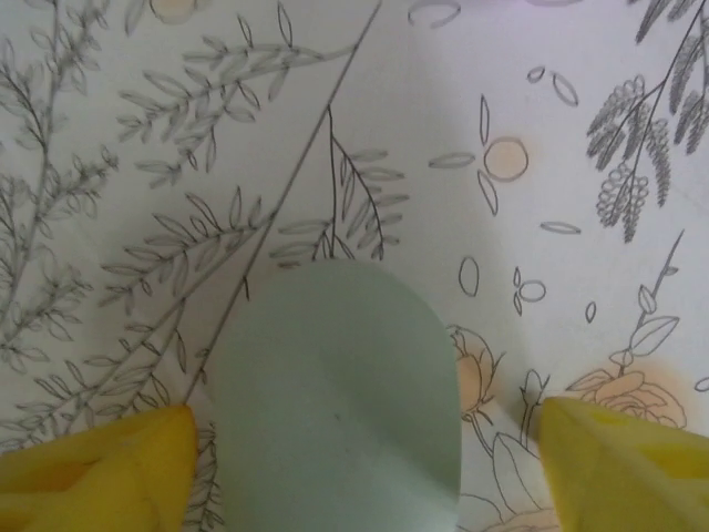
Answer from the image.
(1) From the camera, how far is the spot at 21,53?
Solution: 9.0cm
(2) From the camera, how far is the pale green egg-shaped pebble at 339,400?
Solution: 6.7cm
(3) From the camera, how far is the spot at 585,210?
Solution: 9.1cm
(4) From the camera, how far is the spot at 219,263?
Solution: 9.3cm
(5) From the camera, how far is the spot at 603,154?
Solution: 9.1cm
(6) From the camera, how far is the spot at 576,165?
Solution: 9.1cm
